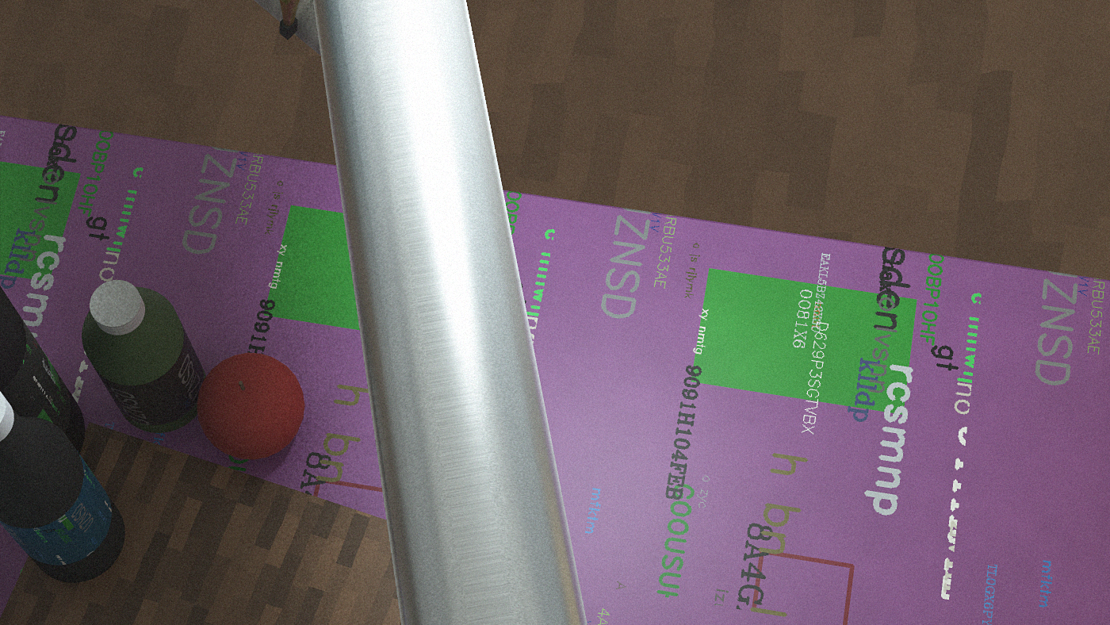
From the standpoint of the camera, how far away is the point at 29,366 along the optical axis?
48.31 inches

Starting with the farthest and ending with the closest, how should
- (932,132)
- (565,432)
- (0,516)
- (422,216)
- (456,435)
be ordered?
(932,132), (565,432), (0,516), (422,216), (456,435)

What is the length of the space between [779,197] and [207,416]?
103.8 cm

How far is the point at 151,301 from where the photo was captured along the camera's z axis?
1263 millimetres

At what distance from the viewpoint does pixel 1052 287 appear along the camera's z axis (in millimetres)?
1382

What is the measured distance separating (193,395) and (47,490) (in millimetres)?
167

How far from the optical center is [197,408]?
132.3 centimetres

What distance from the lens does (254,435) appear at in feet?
4.265

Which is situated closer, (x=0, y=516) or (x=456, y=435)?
(x=456, y=435)

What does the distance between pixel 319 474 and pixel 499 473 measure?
53.4 centimetres

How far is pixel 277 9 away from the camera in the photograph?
1324 millimetres

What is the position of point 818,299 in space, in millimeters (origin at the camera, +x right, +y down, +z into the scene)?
(173, -9, 1382)

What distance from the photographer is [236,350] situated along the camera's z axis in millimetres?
1377

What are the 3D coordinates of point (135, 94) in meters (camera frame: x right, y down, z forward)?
(-0.456, -0.236, 2.285)

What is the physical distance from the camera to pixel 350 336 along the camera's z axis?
137.9 cm

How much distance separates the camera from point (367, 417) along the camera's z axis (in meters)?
1.356

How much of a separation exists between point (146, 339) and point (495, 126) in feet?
3.431

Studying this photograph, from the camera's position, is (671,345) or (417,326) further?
(671,345)

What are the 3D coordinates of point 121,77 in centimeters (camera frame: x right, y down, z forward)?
(-47.2, -25.6, 229.4)

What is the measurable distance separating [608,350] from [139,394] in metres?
0.301

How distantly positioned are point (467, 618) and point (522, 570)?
0.095 ft

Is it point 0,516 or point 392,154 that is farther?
point 0,516

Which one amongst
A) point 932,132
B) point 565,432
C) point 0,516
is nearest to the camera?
point 0,516
